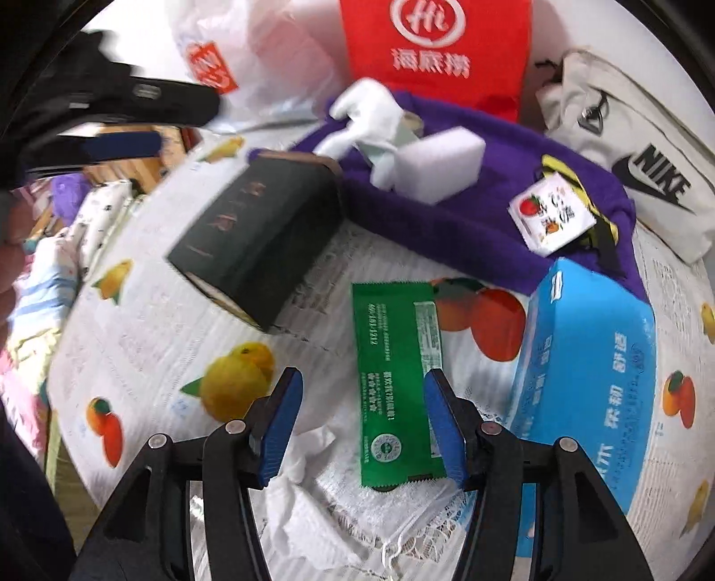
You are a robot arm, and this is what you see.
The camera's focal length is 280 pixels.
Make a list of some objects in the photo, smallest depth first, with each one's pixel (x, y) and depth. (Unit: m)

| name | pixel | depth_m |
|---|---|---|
| crumpled white tissue | [298, 525] | 0.121 |
| purple fabric basket | [472, 232] | 0.164 |
| green packet | [397, 331] | 0.167 |
| small white sachet | [548, 216] | 0.176 |
| white sponge block | [432, 169] | 0.183 |

